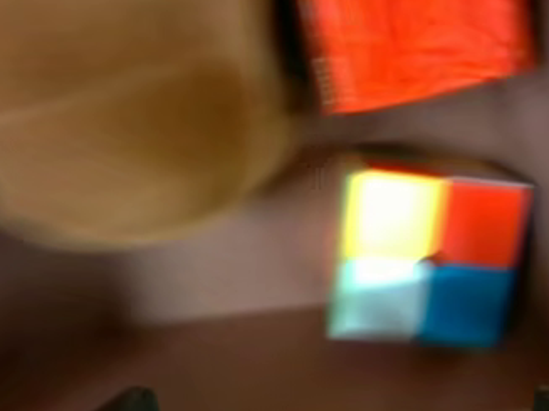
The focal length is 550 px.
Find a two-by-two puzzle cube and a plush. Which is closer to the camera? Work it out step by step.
Two-by-two puzzle cube: pixel (437, 212), depth: about 15.5 cm
Plush: pixel (67, 34), depth: about 10.2 cm
Comparison: 10.2 < 15.5
Closer: plush
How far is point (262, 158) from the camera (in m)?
0.133
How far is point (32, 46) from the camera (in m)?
0.102
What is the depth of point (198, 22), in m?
0.113
